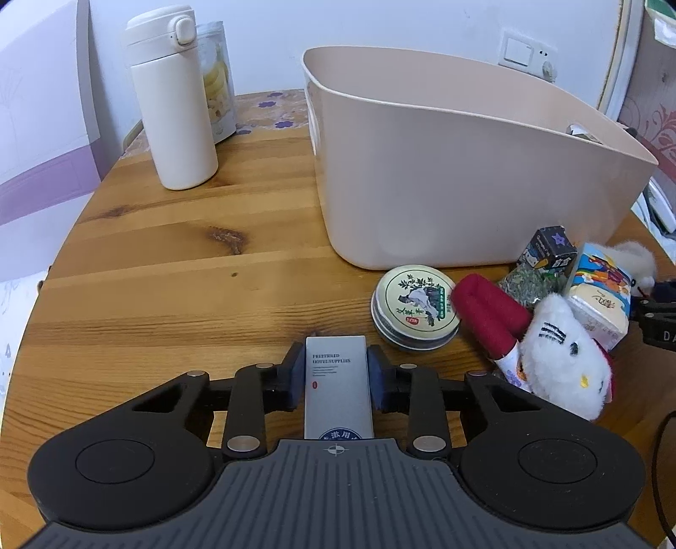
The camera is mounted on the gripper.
| depth to the white cat plush @ [566, 363] (m) | 0.112 |
| depth to the wooden table @ [169, 275] (m) | 0.207 |
| depth to the round tin @ [414, 308] (m) | 0.168 |
| depth to the surface at [99, 347] (m) | 0.165 |
| depth to the slim grey box @ [338, 387] (m) | 0.126 |
